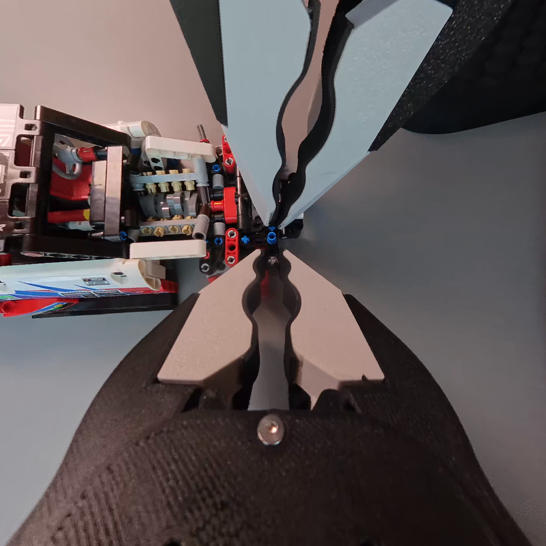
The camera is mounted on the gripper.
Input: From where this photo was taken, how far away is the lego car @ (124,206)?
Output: 12.4 cm
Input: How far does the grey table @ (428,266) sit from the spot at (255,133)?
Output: 14.5 cm
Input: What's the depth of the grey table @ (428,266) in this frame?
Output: 16.1 cm
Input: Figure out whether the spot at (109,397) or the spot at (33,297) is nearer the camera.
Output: The spot at (109,397)
